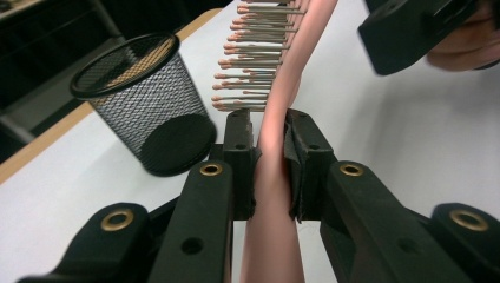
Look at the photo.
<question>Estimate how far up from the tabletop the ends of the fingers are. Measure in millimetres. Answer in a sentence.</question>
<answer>The tips are 85 mm up.</answer>
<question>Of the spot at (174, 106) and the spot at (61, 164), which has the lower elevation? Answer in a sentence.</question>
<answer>It's the spot at (61, 164).</answer>
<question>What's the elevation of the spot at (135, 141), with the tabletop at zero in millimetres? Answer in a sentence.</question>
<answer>Its height is 42 mm.</answer>
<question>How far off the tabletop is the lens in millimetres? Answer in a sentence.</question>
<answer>The camera is at 166 mm.</answer>
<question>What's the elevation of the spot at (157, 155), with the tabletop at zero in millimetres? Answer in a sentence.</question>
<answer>It's 23 mm up.</answer>
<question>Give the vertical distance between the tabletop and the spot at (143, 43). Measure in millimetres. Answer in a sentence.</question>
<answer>It's 97 mm up.</answer>
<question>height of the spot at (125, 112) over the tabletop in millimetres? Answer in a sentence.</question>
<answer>It's 74 mm up.</answer>
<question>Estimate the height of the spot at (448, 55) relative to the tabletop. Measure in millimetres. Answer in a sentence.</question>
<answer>It's 49 mm up.</answer>
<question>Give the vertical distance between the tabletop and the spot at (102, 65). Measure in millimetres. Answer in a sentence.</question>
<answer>Its height is 97 mm.</answer>
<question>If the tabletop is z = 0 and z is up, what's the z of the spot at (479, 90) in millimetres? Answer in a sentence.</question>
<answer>It's 0 mm up.</answer>
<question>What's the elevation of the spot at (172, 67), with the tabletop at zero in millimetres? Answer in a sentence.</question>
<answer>It's 87 mm up.</answer>
